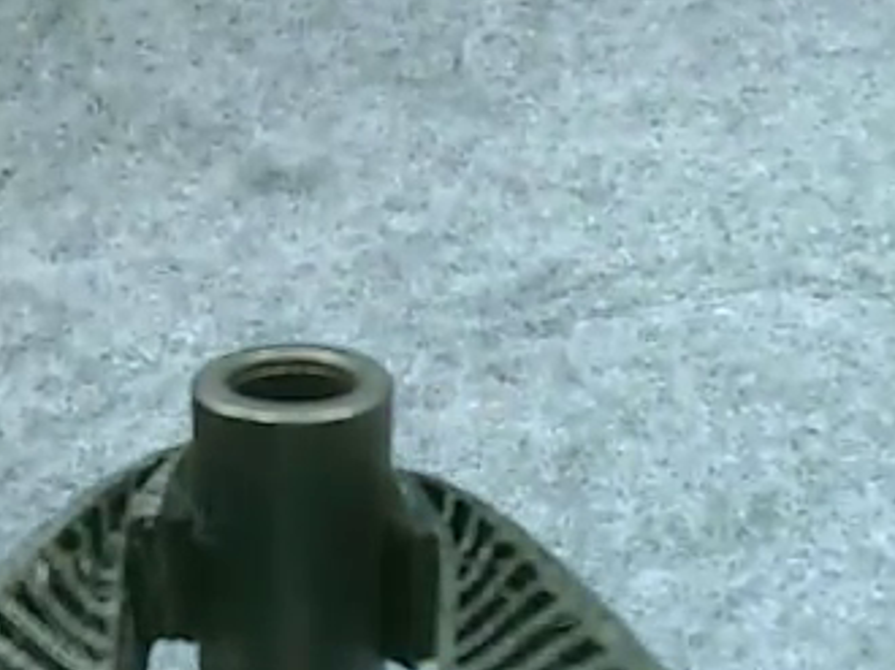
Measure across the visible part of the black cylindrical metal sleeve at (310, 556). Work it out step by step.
Physical size ≈ 1.7 cm
Edge pixels: (202, 556), (383, 556)
Size in the image = 383 − 202 = 181 px
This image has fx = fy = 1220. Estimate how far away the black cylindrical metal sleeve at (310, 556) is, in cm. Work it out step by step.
Depth = focal length × physical size ÷ size in the image = 1220 × 1.7 ÷ 181 = 11.5 cm
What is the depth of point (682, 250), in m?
0.22
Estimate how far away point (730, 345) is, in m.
0.21
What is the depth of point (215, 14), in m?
0.25
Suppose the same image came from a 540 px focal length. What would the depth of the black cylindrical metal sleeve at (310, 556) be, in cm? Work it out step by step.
Depth = focal length × physical size ÷ size in the image = 540 × 1.7 ÷ 181 = 5.1 cm
